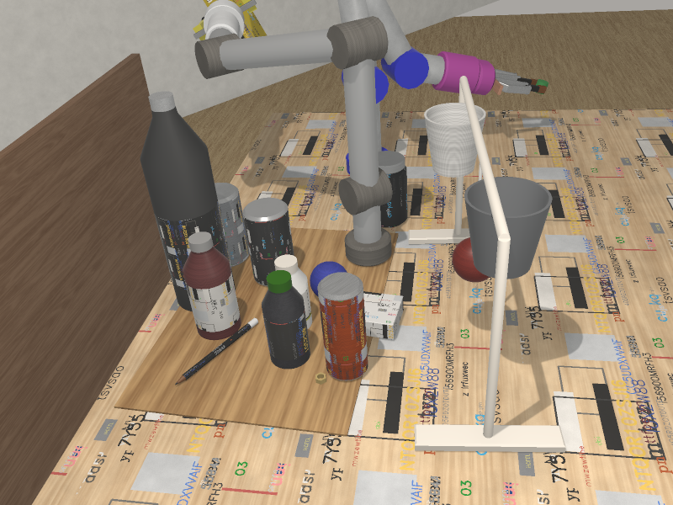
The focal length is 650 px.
How far does the bottle located at [210, 289] sit from the can located at [267, 235]? Answer in a sentence.
Answer:
The distance from the can located at [267, 235] to the bottle located at [210, 289] is 12.9 centimeters.
hey which is further back, the can located at [267, 235] or the cup located at [520, 228]
Answer in a sentence.
Answer:
In this photo, of the can located at [267, 235] and the cup located at [520, 228], the more distant one is the can.
How far from the camera would you say the bottle located at [210, 289] is? Answer in a sentence.
Answer:
From where the picture was taken, the bottle located at [210, 289] is about 84.4 centimeters away.
